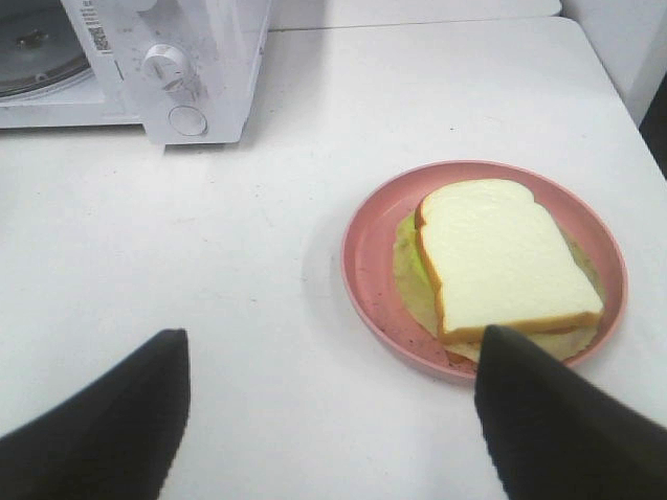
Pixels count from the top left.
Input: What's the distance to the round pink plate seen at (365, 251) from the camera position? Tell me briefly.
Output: Close to 44.3 centimeters.
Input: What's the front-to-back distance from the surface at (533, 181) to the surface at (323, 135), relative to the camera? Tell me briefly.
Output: 10.3 centimeters, approximately.
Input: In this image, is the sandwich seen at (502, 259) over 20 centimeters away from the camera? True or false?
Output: True
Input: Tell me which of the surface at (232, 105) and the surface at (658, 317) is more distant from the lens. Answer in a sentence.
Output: The surface at (232, 105) is more distant.
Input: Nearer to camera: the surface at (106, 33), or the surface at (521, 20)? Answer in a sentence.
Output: The surface at (106, 33) is closest.
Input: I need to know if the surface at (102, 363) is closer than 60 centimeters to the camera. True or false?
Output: True
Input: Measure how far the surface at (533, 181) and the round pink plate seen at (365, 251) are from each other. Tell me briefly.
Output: Best guess: 15.6 centimeters.
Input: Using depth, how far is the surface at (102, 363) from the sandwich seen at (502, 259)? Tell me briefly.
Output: Looks like 30.8 centimeters.
